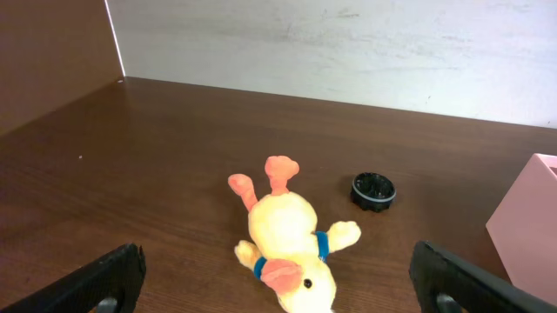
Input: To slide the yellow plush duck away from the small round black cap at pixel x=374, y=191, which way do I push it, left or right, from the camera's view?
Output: Left.
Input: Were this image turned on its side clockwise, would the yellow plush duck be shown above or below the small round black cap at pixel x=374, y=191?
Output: Above.
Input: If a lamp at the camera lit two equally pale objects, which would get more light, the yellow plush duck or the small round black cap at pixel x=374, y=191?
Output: The yellow plush duck.
